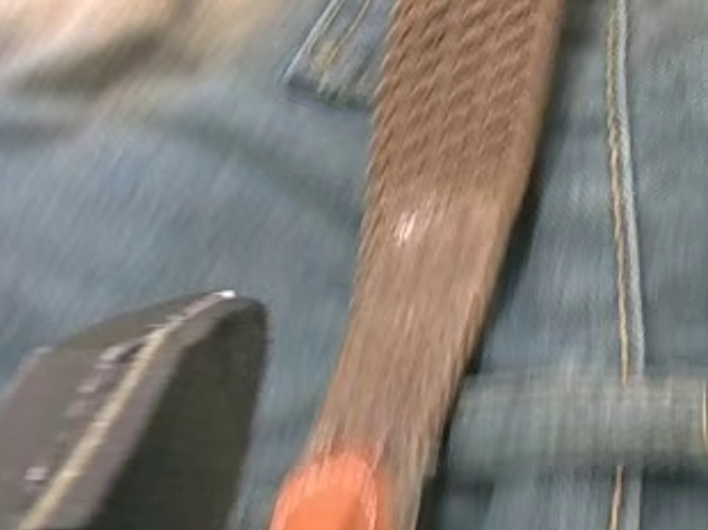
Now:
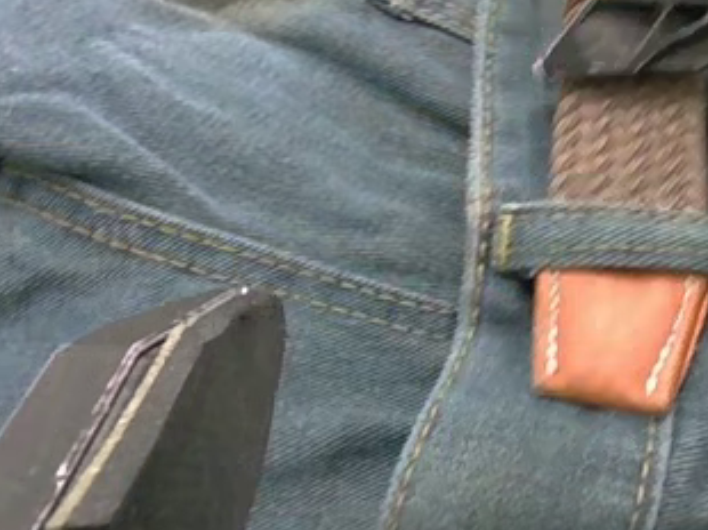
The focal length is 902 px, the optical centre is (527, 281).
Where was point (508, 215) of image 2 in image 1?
moved
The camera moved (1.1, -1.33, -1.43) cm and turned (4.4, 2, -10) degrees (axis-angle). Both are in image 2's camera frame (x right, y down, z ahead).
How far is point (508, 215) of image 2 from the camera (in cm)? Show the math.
Same point in image 1: it moved, so can't triangulate
Depth ≈ 18.5 cm
